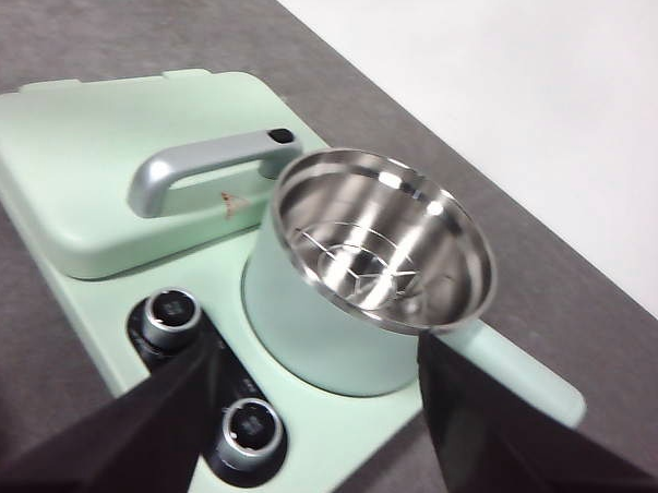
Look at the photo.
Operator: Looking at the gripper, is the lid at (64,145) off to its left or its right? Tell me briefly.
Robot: Going by the photo, left.
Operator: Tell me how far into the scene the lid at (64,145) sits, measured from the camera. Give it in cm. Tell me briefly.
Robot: Roughly 34.3 cm.
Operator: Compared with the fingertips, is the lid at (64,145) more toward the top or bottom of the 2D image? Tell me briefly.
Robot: The lid at (64,145) is closer to the top edge than the fingertips.
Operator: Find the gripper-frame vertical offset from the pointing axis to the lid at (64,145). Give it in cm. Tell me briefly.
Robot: Approximately 0.4 cm up.
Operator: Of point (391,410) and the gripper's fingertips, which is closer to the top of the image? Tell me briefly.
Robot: The gripper's fingertips are closer to the top edge than point (391,410).
